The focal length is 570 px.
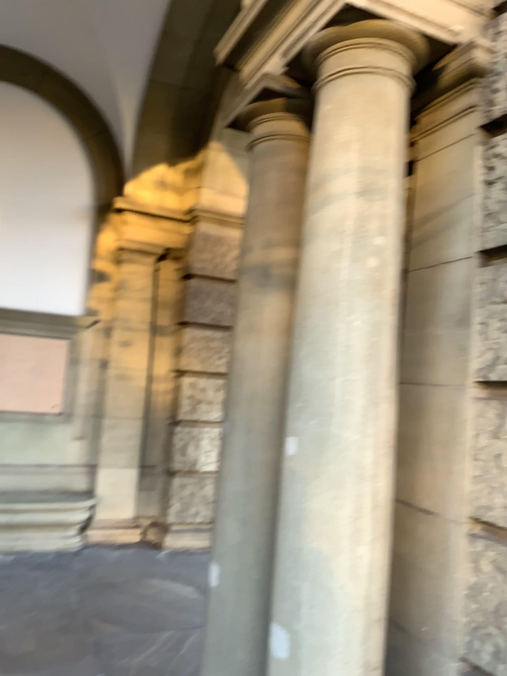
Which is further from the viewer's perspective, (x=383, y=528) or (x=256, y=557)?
(x=256, y=557)

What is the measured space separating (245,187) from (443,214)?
38.4 inches

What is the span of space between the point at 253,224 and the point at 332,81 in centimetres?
79

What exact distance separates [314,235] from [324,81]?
2.01 ft

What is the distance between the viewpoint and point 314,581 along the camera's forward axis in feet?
6.36

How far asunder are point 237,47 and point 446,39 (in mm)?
1283

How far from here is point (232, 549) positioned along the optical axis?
8.39 feet

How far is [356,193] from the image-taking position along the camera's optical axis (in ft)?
6.76

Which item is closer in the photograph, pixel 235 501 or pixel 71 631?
pixel 235 501

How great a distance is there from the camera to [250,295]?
107 inches

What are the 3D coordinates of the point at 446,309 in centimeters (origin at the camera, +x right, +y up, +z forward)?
(79, 9, 233)

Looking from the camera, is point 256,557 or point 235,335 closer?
point 256,557

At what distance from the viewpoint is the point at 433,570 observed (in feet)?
7.31

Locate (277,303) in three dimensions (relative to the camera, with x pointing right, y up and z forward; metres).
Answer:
(0.12, 0.13, 2.64)

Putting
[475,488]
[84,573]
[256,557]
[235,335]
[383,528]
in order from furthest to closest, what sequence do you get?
1. [84,573]
2. [235,335]
3. [256,557]
4. [475,488]
5. [383,528]

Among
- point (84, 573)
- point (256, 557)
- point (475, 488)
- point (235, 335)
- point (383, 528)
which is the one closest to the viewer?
point (383, 528)

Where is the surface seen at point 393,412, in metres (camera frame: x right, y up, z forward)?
(0.51, -0.30, 2.07)

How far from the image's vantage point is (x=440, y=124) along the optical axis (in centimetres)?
246

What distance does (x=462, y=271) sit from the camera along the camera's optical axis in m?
2.26

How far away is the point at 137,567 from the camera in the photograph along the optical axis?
16.2 ft

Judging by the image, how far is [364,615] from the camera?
6.30ft

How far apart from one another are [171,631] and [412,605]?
2.06m

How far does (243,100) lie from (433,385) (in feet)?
5.61
